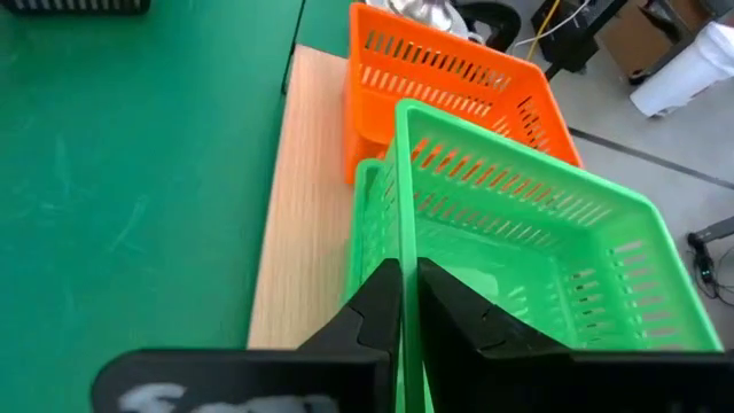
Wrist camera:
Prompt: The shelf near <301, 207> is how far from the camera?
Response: 20.5 cm

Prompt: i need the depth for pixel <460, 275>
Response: 18.4 cm

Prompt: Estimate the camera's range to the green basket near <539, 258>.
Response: 21.0 cm

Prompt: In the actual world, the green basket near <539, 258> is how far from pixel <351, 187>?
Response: 11.6 cm

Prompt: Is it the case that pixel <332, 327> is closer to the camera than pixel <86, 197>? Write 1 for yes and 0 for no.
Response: 1

